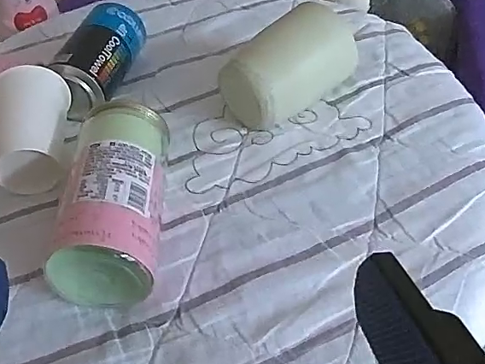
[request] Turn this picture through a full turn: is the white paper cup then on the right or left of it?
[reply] Left
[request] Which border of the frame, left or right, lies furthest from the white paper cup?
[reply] Right
